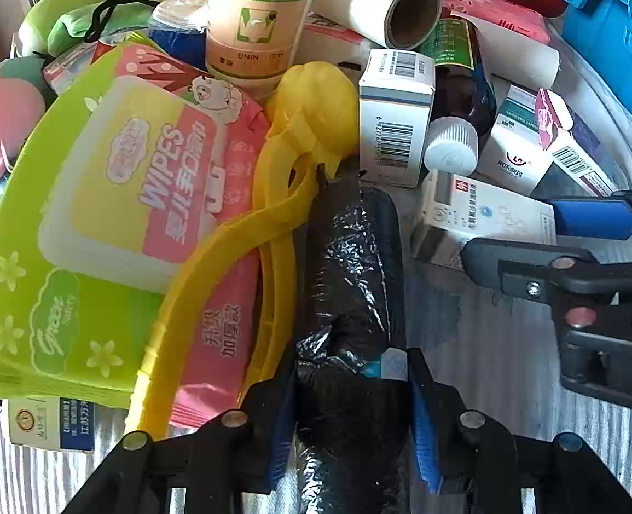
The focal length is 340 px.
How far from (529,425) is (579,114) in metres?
0.261

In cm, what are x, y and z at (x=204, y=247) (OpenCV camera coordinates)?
(-3.7, -0.3, 10.7)

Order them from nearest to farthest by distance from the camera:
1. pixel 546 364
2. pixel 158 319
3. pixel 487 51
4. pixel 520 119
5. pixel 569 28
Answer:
pixel 158 319 < pixel 546 364 < pixel 520 119 < pixel 487 51 < pixel 569 28

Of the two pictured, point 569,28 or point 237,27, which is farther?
point 569,28

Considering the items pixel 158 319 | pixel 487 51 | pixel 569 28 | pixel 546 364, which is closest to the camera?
pixel 158 319

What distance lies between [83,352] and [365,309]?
8.8 centimetres

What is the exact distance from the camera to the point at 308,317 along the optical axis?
0.110 metres

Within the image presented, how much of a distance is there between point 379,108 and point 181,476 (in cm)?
14.4

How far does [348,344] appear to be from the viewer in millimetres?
101

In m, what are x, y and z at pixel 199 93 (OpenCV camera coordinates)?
(-0.057, -0.077, 0.141)

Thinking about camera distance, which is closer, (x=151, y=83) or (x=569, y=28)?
(x=151, y=83)

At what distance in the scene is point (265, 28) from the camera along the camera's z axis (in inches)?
5.15

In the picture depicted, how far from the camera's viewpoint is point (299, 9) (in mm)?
126

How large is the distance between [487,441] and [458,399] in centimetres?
2.0

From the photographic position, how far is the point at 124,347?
0.281 ft

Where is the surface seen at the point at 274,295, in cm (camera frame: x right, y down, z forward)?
(-1.5, 1.4, 12.3)

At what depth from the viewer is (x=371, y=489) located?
0.080m

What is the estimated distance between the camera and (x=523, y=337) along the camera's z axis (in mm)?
125

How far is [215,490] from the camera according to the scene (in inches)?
2.07

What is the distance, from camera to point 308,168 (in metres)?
0.139

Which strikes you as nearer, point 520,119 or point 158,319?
point 158,319

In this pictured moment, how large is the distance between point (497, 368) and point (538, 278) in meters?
0.052
